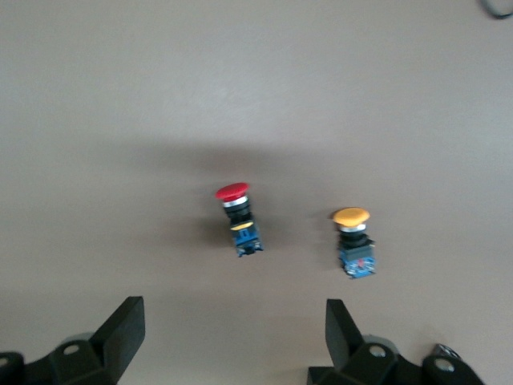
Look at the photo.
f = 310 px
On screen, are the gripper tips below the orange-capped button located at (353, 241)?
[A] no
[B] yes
[B] yes

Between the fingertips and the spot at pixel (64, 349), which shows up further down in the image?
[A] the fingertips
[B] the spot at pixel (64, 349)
[B] the spot at pixel (64, 349)

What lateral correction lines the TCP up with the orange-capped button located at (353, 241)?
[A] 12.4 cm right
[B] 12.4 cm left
[A] 12.4 cm right

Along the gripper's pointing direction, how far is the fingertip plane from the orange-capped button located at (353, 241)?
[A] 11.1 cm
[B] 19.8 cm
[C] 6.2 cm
[B] 19.8 cm

